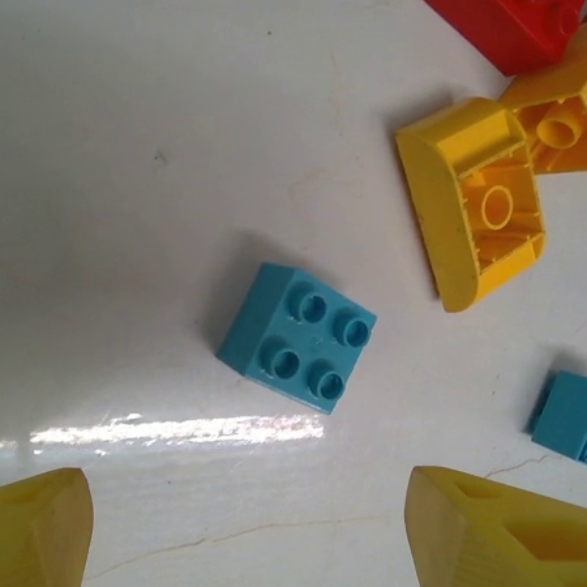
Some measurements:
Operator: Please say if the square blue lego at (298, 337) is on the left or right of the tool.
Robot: The answer is right.
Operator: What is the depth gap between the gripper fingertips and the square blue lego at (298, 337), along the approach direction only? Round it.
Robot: About 5 centimetres.
